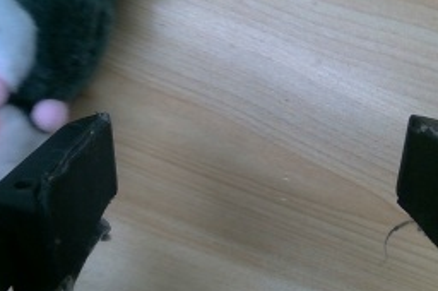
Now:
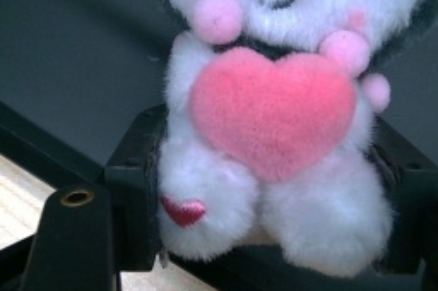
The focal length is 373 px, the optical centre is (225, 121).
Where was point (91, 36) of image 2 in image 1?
out of view
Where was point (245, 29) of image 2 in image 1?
moved
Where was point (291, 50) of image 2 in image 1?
moved
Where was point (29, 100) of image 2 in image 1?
out of view
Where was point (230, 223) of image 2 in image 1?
moved
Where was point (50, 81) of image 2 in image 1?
out of view
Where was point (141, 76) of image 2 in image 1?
out of view
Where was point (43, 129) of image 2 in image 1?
out of view
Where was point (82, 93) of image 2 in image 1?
out of view
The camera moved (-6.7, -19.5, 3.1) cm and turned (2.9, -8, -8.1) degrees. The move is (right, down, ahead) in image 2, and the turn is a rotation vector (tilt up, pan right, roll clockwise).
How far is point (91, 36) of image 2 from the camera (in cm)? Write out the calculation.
In image 1: out of view, so can't triangulate
Depth by eye ≈ 15.8 cm
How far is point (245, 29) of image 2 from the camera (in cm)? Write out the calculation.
In image 1: it moved, so can't triangulate
Depth by eye ≈ 6.7 cm
